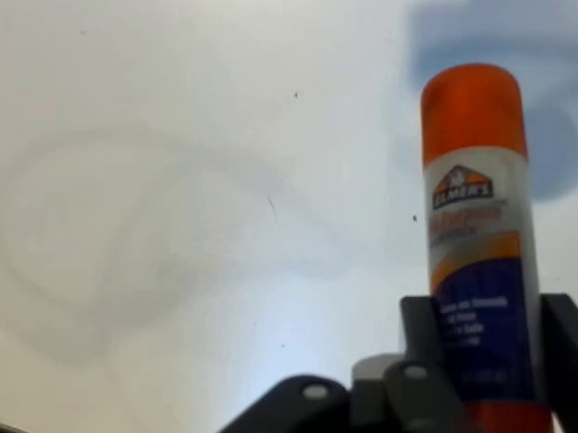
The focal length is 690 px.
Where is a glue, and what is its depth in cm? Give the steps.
Pixel: (479, 233)
Edges: (430, 281), (536, 271)
Size in the image = √((536 - 430)² + (281 - 271)²) = 106 px
Physical size ≈ 2.5 cm
Depth = focal length × physical size / size in the image = 690 × 2.5 / 106 = 16.3 cm
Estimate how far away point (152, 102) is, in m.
0.250
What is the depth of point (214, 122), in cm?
25.3
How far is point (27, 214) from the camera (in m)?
0.279
